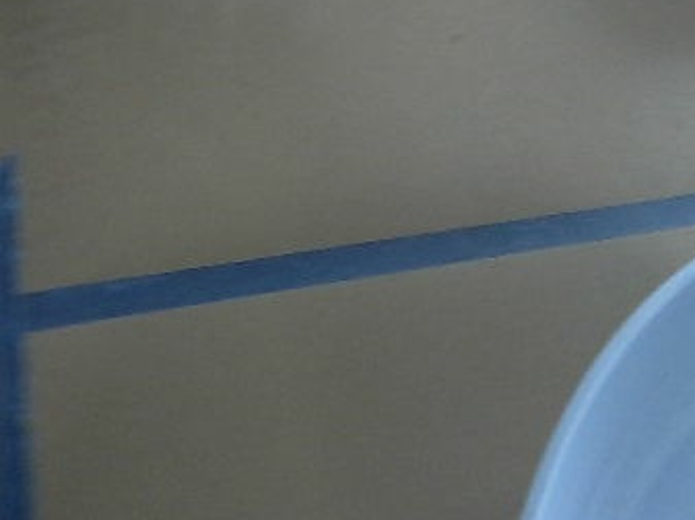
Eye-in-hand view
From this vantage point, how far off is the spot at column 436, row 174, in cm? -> 27.9 centimeters.
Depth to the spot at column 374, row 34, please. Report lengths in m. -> 0.286 meters.
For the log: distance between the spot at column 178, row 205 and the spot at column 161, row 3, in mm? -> 60 millimeters.
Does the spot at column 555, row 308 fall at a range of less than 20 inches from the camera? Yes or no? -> Yes.
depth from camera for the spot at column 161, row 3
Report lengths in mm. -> 273 millimeters.
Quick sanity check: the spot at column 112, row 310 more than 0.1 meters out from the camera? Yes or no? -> Yes.
